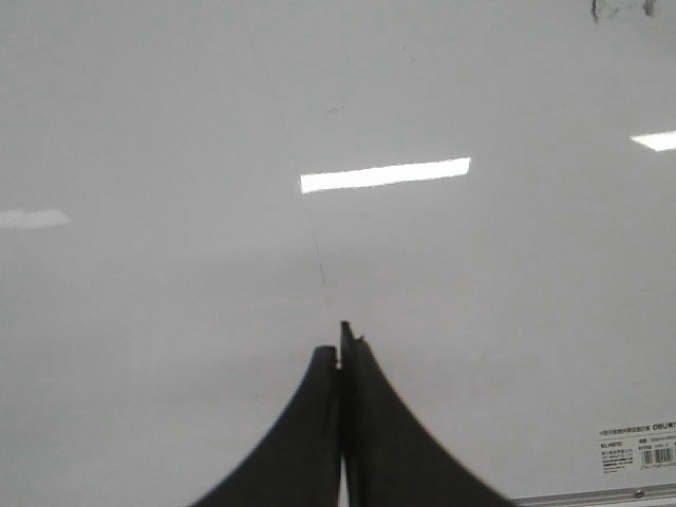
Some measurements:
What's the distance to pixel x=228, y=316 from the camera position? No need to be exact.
Roughly 0.32 metres.
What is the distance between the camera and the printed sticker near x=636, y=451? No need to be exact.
Depth: 0.31 metres.
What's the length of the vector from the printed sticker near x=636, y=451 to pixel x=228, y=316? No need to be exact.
That's roughly 0.26 metres.
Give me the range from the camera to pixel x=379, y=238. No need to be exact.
Depth: 0.31 metres.
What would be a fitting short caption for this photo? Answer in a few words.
Dark gripper facing a glossy white board
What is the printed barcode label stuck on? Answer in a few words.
The white board's surface
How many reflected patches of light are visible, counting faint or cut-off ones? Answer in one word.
Three
